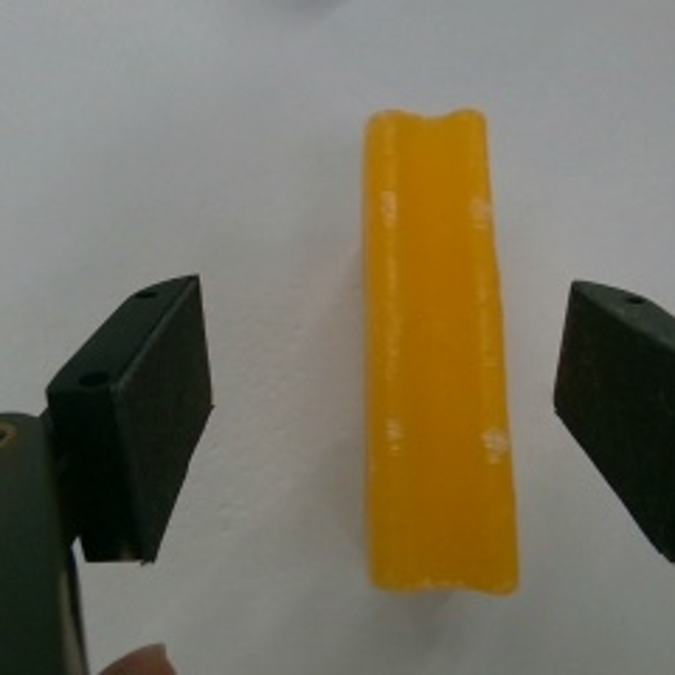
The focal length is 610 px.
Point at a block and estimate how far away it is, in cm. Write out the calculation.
Position in the image: (437, 350)
Opposite edges: (422, 117), (445, 589)
Apparent size = √((445 − 422)² + (589 − 117)²) = 473 px
Real size ≈ 10.6 cm
Distance from the camera = focal length × real size ÷ apparent size = 610 × 10.6 ÷ 473 = 13.7 cm
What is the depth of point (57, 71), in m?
0.231
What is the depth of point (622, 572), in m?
0.177
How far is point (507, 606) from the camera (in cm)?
17.5
